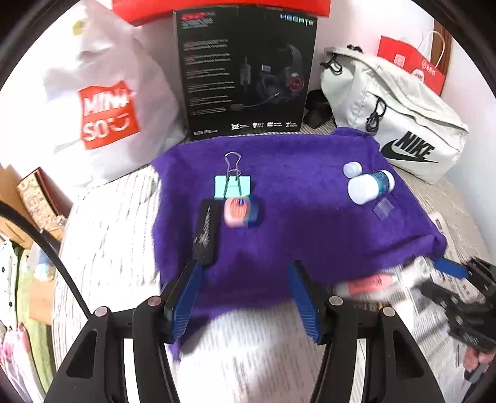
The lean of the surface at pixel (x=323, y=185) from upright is 90 deg.
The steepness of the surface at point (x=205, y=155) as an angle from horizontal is 46 deg.
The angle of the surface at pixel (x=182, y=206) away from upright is 34 deg.
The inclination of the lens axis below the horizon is 50 deg.
